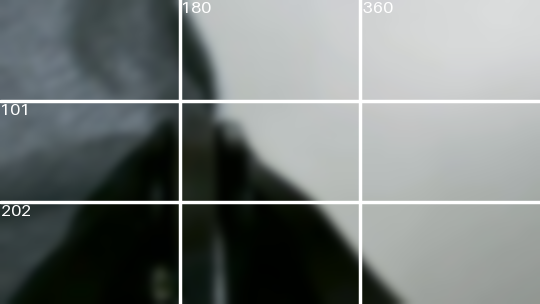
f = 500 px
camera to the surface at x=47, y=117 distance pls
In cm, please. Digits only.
11.7
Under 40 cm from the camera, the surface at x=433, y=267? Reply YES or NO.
YES
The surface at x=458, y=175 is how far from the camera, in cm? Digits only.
16.7
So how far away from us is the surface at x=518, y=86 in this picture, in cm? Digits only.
17.1
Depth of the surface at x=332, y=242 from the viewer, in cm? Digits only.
7.9
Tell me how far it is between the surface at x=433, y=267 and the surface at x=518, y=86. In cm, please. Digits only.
6.4
